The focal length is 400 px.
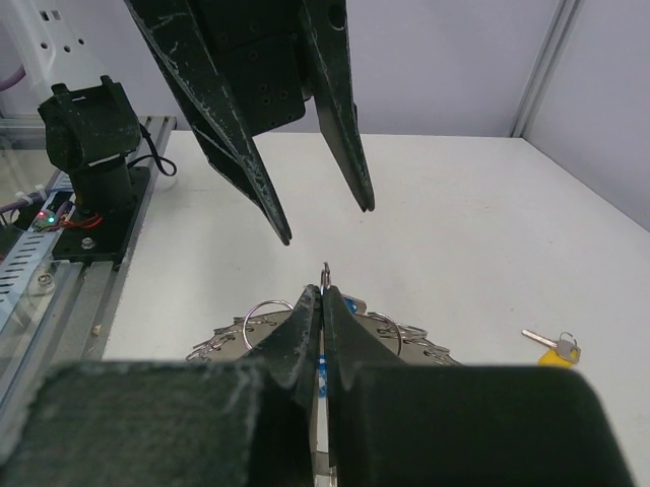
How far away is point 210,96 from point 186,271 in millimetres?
292

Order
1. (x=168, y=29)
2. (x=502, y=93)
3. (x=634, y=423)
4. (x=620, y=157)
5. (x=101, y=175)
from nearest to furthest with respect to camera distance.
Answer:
(x=168, y=29) < (x=634, y=423) < (x=101, y=175) < (x=620, y=157) < (x=502, y=93)

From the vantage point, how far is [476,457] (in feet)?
0.096

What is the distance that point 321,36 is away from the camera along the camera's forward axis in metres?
0.161

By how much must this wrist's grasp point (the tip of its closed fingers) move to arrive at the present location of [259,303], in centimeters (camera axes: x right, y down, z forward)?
(-6.5, 3.9, 24.2)

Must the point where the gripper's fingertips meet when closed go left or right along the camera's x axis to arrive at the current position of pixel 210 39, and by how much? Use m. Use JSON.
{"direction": "left", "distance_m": 0.049}

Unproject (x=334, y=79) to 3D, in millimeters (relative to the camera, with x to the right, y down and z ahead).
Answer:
(3, -70, 165)

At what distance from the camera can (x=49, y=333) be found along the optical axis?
1.136 ft

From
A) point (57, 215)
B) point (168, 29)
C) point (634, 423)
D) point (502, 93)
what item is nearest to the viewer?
point (168, 29)

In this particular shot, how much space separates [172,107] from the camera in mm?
727

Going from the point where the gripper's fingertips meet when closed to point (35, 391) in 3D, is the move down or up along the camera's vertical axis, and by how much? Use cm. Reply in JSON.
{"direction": "down", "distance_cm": 9.5}

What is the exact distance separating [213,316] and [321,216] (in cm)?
20.9

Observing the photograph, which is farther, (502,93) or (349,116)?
(502,93)

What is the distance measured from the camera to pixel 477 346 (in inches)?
14.72

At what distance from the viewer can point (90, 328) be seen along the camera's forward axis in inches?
13.94

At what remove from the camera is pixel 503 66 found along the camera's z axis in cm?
78.1

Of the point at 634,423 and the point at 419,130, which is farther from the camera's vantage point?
the point at 419,130

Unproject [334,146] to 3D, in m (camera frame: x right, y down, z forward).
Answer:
(0.004, -0.047, 0.187)

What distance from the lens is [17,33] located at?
362 mm

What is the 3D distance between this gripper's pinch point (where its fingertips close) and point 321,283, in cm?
25.7

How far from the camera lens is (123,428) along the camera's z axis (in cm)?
3.0

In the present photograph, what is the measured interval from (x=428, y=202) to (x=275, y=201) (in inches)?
17.65

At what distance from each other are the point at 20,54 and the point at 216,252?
0.261 m

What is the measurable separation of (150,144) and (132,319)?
0.730 feet

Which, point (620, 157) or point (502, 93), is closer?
point (620, 157)

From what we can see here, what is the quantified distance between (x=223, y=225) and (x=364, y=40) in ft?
1.487

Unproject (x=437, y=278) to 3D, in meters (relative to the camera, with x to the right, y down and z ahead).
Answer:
(0.125, 0.036, 0.446)
